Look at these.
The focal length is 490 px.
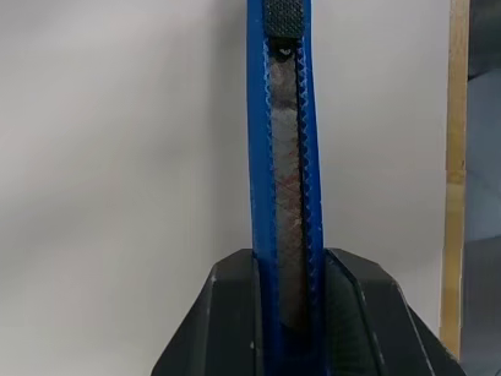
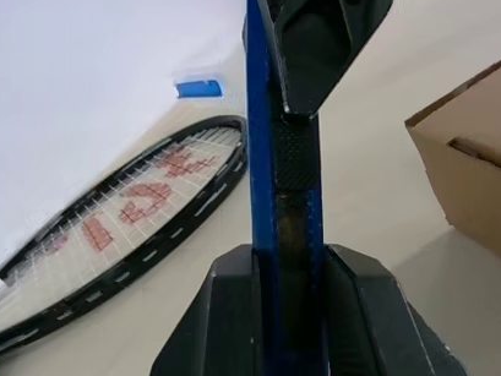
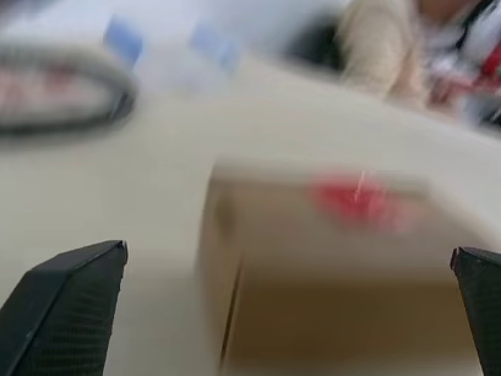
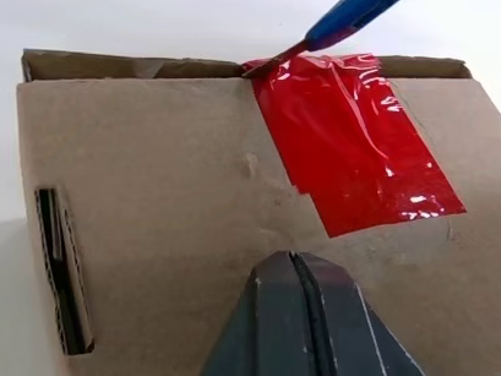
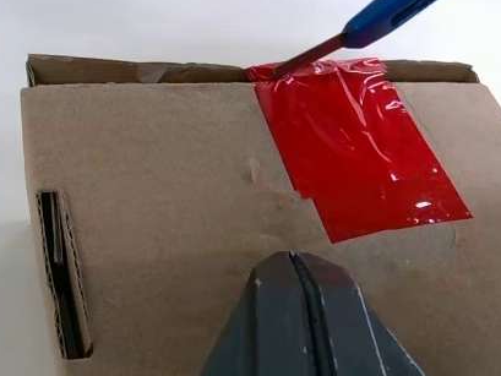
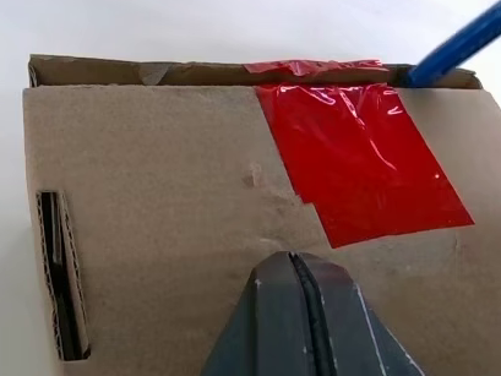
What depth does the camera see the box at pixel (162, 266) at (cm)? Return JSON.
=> {"value_cm": 9.5}
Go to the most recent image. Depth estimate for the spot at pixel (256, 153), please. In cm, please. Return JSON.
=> {"value_cm": 11.6}
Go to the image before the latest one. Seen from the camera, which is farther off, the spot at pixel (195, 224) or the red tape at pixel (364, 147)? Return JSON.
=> {"value": "red tape at pixel (364, 147)"}
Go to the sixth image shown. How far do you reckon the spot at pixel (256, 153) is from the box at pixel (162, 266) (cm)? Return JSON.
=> {"value_cm": 3.7}
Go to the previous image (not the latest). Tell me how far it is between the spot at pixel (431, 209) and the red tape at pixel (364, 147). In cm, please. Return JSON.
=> {"value_cm": 2.4}
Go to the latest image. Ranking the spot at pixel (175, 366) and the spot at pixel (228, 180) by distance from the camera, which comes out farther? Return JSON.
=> {"value": "spot at pixel (228, 180)"}
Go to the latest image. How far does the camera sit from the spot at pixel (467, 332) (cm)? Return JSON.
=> {"value_cm": 10.4}
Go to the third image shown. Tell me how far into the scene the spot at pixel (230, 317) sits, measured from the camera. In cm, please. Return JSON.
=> {"value_cm": 18.2}
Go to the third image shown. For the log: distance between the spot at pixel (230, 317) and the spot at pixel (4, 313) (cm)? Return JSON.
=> {"value_cm": 12.4}
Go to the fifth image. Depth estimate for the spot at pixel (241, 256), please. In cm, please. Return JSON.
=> {"value_cm": 10.1}
